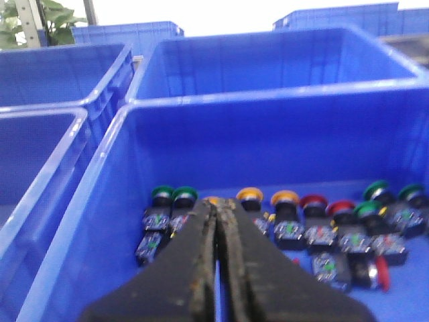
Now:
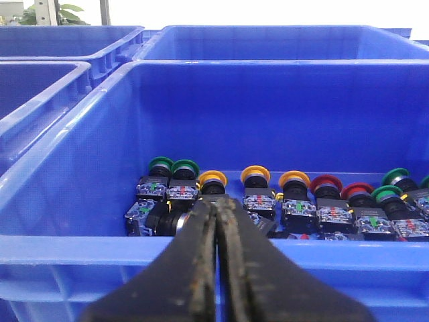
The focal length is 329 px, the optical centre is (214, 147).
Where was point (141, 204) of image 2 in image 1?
[149, 238]
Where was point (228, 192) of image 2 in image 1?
hidden
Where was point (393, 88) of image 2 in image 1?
[370, 109]
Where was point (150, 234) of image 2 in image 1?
hidden
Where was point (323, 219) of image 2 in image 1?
[311, 239]
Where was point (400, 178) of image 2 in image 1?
[379, 191]
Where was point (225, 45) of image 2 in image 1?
[212, 54]
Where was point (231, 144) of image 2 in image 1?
[225, 168]
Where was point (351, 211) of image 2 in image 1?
[336, 228]
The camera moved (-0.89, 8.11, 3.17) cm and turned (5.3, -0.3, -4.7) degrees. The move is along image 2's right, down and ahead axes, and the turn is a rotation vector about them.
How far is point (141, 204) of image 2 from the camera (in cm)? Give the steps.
Match in image 1: (149, 238)
Lens distortion: small
Corrected for the turn = (149, 238) rotated by (-5.3, 0.3, 4.7) degrees = (140, 266)
Shift in y = 266 - 204 = 62 px
Pixels from centre = 266 - 147 = 119 px
Depth = (focal length × move down - pixels from centre × move ahead) / shift = (329 × 8.11 - 119 × 3.17) / 62 = (2668.19 - 377.23) / 62 = 2290.96 / 62 = 37.0 cm
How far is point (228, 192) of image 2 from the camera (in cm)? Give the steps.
Match in image 1: hidden, so can't triangulate
Estimated depth ≈ 43.3 cm
